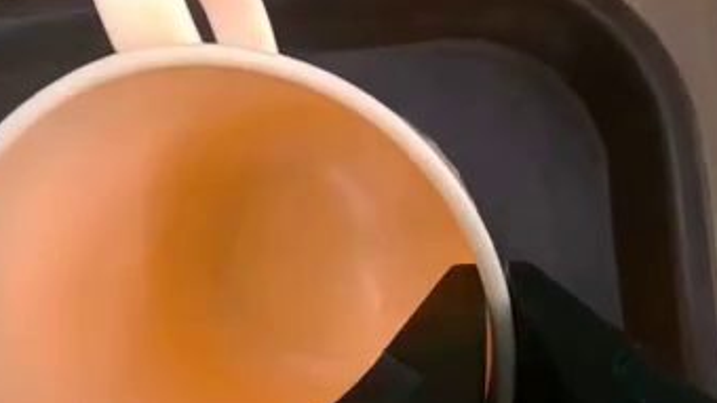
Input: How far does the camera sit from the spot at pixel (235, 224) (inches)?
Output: The camera is 5.7 in from the spot at pixel (235, 224).
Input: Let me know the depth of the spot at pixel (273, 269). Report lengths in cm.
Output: It's roughly 14.6 cm from the lens.
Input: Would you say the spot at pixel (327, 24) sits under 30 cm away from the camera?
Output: Yes.
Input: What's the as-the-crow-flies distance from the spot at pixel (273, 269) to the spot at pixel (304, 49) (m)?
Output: Roughly 0.101 m in a straight line.
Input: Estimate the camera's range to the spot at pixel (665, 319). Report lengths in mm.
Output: About 167 mm.
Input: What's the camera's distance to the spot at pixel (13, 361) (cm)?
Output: The spot at pixel (13, 361) sits about 11.7 cm away.
